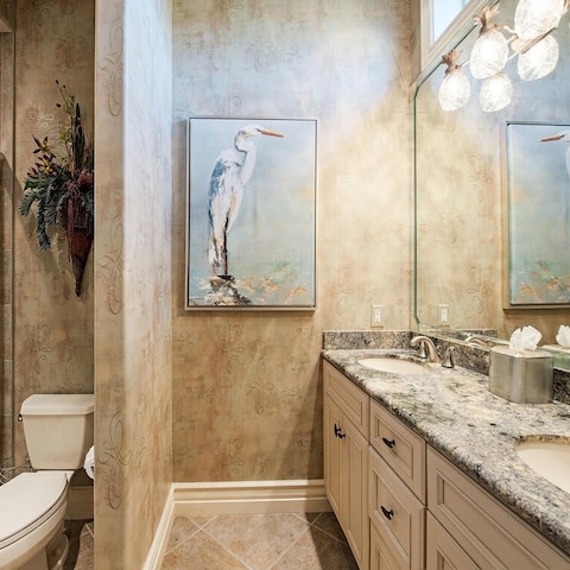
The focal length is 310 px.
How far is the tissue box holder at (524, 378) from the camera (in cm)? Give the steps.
Endpoints: (488, 375), (552, 375)
Actual size ≈ 20.5 cm
Size in pixels = 552 - 488 = 64 px
Distance = focal length · actual size / size in pixels = 310 · 20.5 / 64 = 99.3 cm
